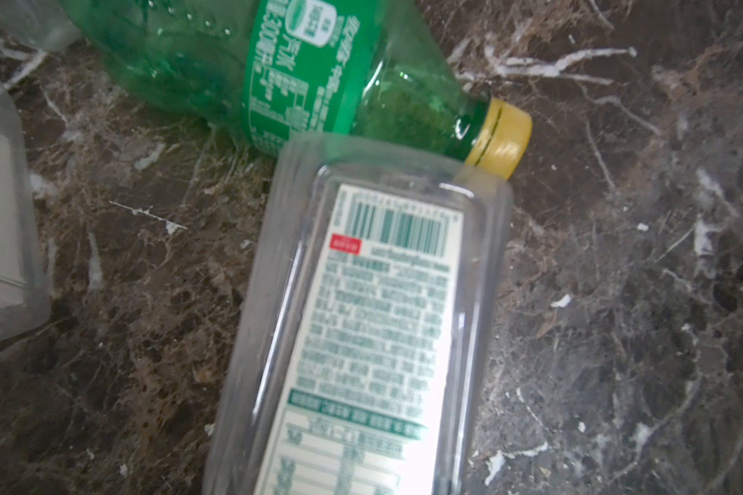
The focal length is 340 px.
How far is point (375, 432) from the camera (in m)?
0.061
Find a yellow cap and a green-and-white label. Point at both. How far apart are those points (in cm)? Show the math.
Yellow cap: pixel (505, 132), depth: about 11.5 cm
Green-and-white label: pixel (343, 489), depth: about 5.9 cm
Gap across the image: about 10.0 cm
Depth gap = 11.5 - 5.9 = 5.6 cm
Total distance = sqrt(gap across the image^2 + depth gap^2) = sqrt(10.0^2 + 5.6^2) = 11.5 cm
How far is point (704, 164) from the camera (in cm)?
17.1
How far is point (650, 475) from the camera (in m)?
0.140
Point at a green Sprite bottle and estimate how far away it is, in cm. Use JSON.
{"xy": [283, 58], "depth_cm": 10.0}
